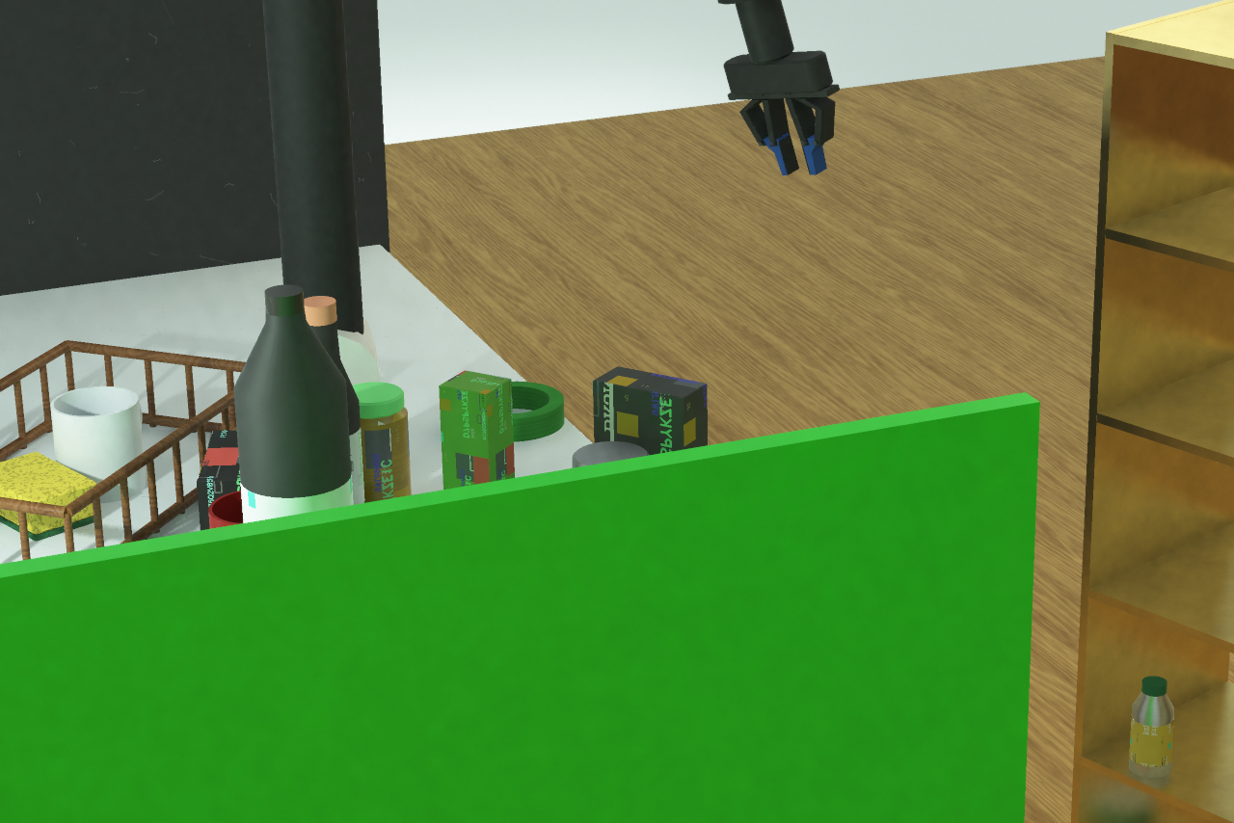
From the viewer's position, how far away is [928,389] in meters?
5.361

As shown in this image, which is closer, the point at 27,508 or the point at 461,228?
the point at 27,508

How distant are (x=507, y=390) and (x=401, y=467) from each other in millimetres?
250

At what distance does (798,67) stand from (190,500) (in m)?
0.679

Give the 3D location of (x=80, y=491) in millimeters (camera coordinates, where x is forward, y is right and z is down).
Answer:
(2531, -483, 73)

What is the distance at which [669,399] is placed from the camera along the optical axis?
232.8 cm

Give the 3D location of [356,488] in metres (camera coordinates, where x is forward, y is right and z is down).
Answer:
(2.447, -0.227, 0.067)

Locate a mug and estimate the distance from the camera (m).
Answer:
[99, 435], 2.569 m

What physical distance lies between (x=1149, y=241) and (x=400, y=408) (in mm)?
1077

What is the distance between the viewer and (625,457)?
90.45 inches

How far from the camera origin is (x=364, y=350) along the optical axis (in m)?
2.541

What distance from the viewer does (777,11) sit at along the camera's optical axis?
2.524 meters

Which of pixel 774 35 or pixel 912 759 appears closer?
pixel 912 759

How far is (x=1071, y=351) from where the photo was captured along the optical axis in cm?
554.6

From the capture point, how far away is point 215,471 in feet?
8.065

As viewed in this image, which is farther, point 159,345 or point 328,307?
point 159,345

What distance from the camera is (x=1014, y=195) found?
21.456 feet

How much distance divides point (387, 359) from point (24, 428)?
15.98 inches
